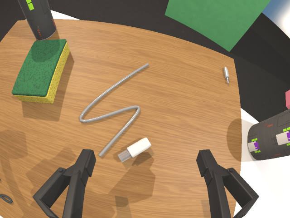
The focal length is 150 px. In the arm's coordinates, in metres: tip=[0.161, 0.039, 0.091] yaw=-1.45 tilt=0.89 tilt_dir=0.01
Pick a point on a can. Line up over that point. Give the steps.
Can: at (270, 137)
Where the gripper would land if lowered straight down: (139, 158)
Gap right in the image: about 0.199 m
Gap up in the image: about 0.013 m
Image right, in the arm's axes = (cos(yaw), sin(yaw)) = (cos(-1.45), sin(-1.45)) = (0.121, -0.993)
Image up, in the arm's axes = (-sin(yaw), cos(yaw)) = (0.993, 0.121)
Move = gap right * image right + gap up * image up = 0.199 * (0.121, -0.993) + 0.013 * (0.993, 0.121) = (0.037, -0.196) m
Target = tip + move = (0.161, 0.039) + (0.037, -0.196) = (0.198, -0.157) m
Length of the move = sqrt(0.037^2 + (-0.196)^2) = 0.199 m
Already lined up (within 0.02 m)? 0.199 >= 0.02, so no
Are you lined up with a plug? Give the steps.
Plug: at (134, 149)
Where the gripper would land if lowered straight down: (139, 158)
Gap right in the image: about -0.008 m
Gap up in the image: about 0.011 m
Image right, in the arm's axes = (cos(yaw), sin(yaw)) = (cos(-1.45), sin(-1.45)) = (0.121, -0.993)
Image up, in the arm's axes = (-sin(yaw), cos(yaw)) = (0.993, 0.121)
Move = gap right * image right + gap up * image up = -0.008 * (0.121, -0.993) + 0.011 * (0.993, 0.121) = (0.010, 0.009) m
Target = tip + move = (0.161, 0.039) + (0.010, 0.009) = (0.171, 0.048) m
Length of the move = sqrt(0.010^2 + 0.009^2) = 0.013 m
Lined up (within 0.02 m)? 0.013 < 0.02, so yes
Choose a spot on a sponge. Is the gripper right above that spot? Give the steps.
Sponge: at (41, 71)
Where the gripper would land if lowered straight down: (139, 158)
Gap right in the image: about -0.157 m
Gap up in the image: about 0.114 m
Image right, in the arm's axes = (cos(yaw), sin(yaw)) = (cos(-1.45), sin(-1.45)) = (0.121, -0.993)
Image up, in the arm's axes = (-sin(yaw), cos(yaw)) = (0.993, 0.121)
Move = gap right * image right + gap up * image up = -0.157 * (0.121, -0.993) + 0.114 * (0.993, 0.121) = (0.094, 0.170) m
Target = tip + move = (0.161, 0.039) + (0.094, 0.170) = (0.255, 0.209) m
Length of the move = sqrt(0.094^2 + 0.170^2) = 0.194 m
Lined up (within 0.02 m)? 0.194 >= 0.02, so no
